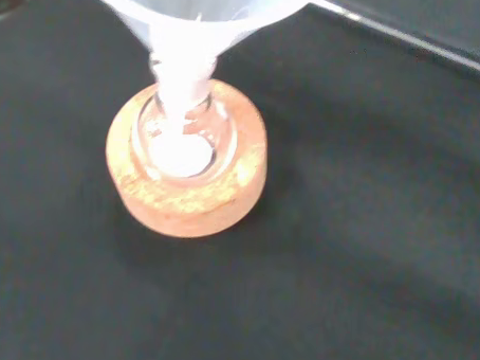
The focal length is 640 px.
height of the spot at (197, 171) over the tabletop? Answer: Relative to the tabletop, the height of the spot at (197, 171) is 3.3 centimetres.
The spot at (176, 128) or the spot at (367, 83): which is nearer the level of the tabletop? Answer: The one that's lower is the spot at (367, 83).
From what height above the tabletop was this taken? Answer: The lens's height over the tabletop is 29.9 centimetres.
